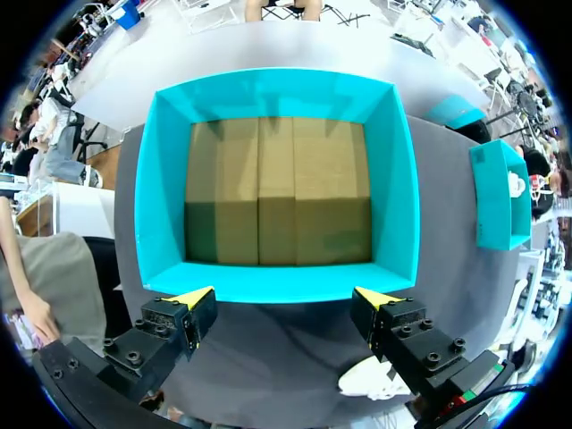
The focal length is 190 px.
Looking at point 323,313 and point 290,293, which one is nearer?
point 290,293

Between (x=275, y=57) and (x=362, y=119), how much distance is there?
0.64 meters

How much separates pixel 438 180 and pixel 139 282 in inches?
29.90

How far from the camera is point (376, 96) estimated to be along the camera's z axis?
0.770ft

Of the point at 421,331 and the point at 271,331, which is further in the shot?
the point at 271,331

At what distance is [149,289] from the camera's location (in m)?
0.20

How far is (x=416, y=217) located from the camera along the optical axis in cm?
20.1

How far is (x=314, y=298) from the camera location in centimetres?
19.7

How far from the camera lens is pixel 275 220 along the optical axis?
0.33 metres

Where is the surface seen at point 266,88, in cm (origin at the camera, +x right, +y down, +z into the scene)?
(-2.8, -20.1, 24.2)

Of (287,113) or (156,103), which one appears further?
(287,113)

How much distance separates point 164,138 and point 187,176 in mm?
98

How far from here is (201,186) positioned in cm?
32.9

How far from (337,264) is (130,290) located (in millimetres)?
497

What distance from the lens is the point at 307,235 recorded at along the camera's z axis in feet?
1.08

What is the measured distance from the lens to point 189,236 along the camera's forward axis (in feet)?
1.08

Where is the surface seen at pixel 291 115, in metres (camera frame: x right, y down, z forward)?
(0.014, -0.197, 0.323)

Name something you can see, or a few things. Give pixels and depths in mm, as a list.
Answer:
- box (286, 281): 248 mm
